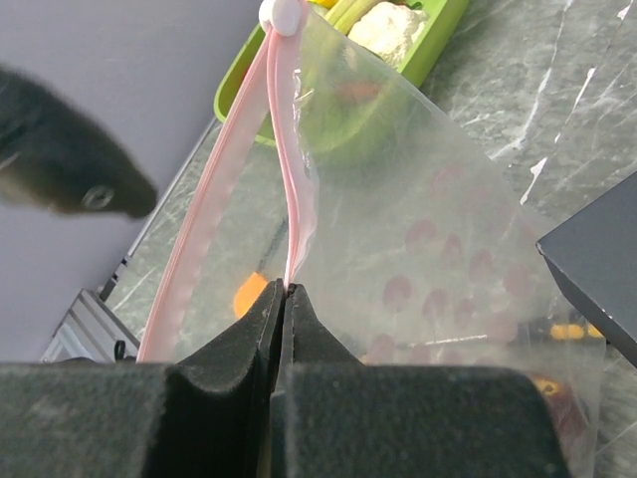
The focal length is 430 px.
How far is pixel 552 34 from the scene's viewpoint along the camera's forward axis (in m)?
0.49

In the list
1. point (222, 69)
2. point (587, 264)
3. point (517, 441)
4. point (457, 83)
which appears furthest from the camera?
point (222, 69)

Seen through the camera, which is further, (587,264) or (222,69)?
(222,69)

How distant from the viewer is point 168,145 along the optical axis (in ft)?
2.46

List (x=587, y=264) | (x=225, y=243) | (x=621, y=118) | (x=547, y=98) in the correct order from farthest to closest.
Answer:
(x=225, y=243) > (x=547, y=98) > (x=621, y=118) > (x=587, y=264)

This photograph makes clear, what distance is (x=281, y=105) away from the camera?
16.9cm

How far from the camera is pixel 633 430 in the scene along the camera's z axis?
1.086ft

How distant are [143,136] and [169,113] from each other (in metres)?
0.06

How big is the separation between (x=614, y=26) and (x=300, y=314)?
0.53 meters

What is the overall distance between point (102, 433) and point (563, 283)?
0.17 metres

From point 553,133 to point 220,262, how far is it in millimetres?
431

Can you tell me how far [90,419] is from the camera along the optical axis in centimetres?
3.0

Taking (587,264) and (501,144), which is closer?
(587,264)

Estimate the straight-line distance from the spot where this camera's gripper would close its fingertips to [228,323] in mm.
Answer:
428

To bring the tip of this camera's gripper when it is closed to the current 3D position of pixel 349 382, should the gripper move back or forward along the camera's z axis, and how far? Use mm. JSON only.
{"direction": "back", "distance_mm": 117}

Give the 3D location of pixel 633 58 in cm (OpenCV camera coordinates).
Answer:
(31.4, -18.0, 43.7)

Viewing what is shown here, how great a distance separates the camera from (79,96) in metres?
0.62

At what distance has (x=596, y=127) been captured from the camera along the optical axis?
1.409ft

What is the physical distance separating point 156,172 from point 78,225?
15.6 cm

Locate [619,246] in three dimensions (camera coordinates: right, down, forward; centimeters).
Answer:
(9.9, 0.2, 14.5)

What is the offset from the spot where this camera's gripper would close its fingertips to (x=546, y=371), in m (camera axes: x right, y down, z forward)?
(0.193, 0.088, 0.201)

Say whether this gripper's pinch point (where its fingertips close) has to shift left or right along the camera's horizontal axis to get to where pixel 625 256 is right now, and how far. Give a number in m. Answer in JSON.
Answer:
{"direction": "right", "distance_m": 0.111}

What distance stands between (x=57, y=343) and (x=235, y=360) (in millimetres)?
777

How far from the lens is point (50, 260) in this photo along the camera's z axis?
0.68 m

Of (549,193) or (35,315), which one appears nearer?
(549,193)

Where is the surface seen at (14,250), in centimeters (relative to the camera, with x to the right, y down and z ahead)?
(-46.1, 1.7, 63.1)

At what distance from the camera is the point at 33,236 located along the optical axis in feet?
2.11
